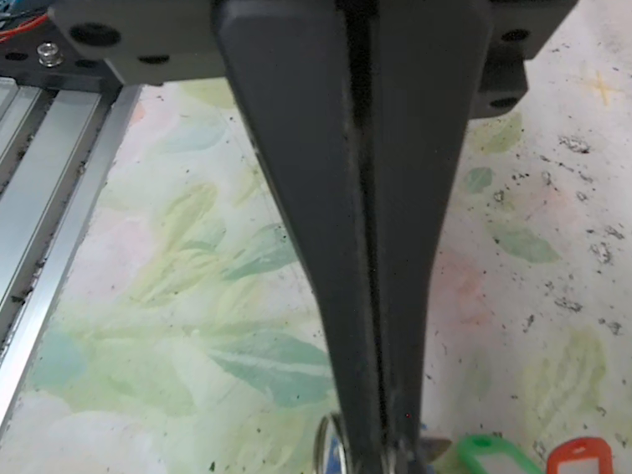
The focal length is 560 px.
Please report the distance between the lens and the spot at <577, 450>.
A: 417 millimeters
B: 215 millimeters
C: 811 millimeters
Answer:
B
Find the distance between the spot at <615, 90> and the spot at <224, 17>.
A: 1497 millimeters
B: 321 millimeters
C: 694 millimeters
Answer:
B
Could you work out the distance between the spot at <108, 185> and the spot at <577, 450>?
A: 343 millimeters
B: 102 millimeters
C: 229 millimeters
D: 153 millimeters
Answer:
C
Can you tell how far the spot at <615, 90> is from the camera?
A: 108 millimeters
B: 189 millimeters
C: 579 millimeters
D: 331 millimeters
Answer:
D
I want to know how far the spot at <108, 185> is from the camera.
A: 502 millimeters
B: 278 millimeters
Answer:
B
